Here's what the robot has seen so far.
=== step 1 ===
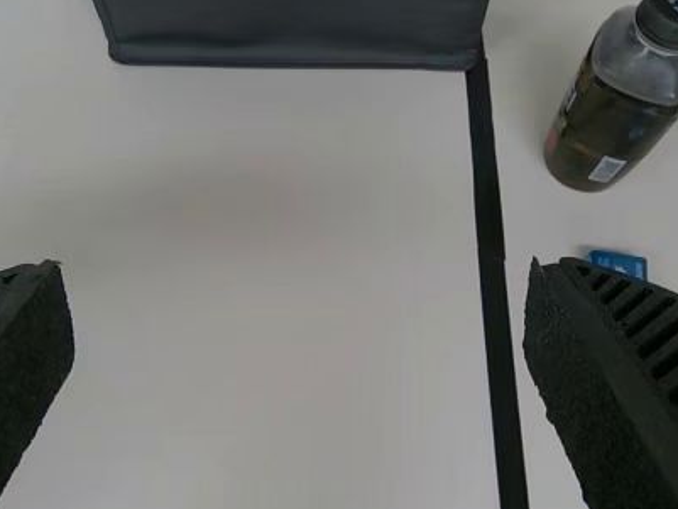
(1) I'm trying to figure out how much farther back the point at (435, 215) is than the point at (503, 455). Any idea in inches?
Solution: About 2.6 inches further away.
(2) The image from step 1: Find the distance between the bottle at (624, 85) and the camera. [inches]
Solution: About 15.2 inches from the camera.
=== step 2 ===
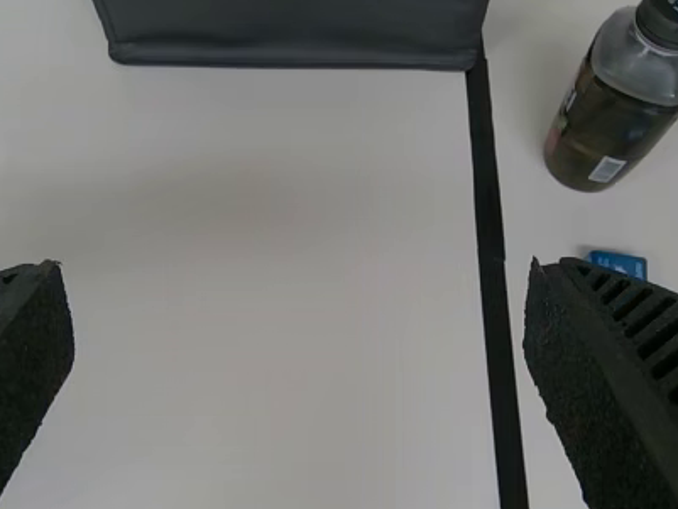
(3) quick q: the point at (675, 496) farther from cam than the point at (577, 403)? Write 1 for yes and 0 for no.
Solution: 0
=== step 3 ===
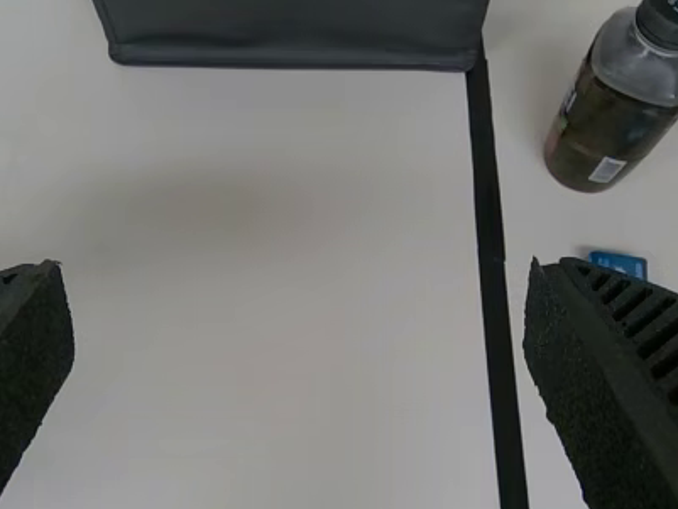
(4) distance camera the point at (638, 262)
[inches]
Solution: Roughly 17.9 inches.
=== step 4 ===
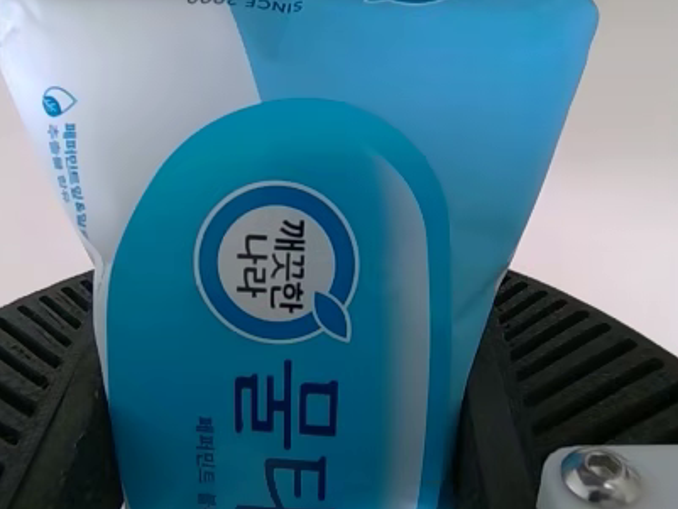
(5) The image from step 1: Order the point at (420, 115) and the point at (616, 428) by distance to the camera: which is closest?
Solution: The point at (616, 428), I think.
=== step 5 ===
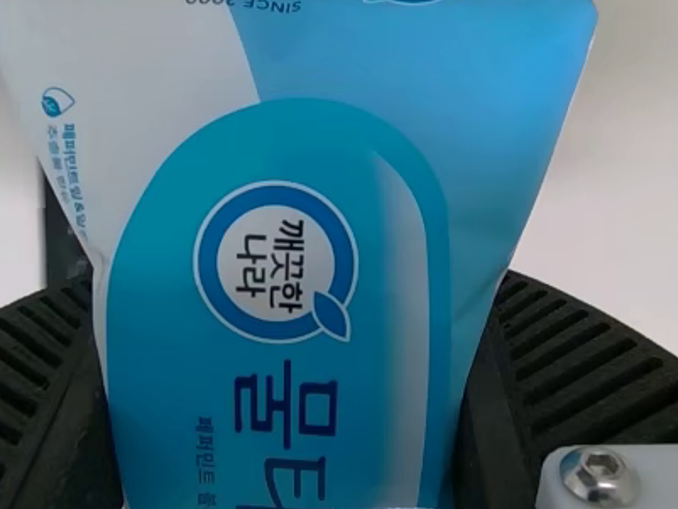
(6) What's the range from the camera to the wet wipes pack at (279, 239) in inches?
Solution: I'd estimate 3.1 inches.
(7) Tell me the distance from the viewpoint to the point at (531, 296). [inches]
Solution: The point at (531, 296) sits about 4.0 inches away.
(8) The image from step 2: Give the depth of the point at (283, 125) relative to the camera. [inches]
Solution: Looks like 20.3 inches.
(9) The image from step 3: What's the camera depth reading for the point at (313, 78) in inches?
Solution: 21.1 inches, roughly.
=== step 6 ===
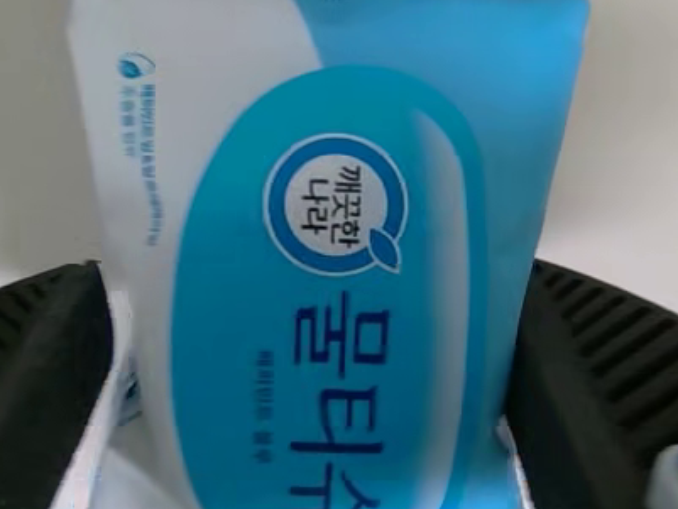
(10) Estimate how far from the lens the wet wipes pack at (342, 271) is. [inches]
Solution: 3.4 inches, roughly.
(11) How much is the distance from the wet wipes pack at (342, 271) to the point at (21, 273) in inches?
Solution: It comes to 3.7 inches.
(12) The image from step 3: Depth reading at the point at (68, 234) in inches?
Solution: I'd say 18.9 inches.
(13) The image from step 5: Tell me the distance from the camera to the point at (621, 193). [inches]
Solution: 7.1 inches, roughly.
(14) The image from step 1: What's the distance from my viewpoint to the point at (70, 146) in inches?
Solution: Maybe 20.0 inches.
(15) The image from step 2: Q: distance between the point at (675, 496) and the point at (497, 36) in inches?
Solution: 21.3 inches or so.
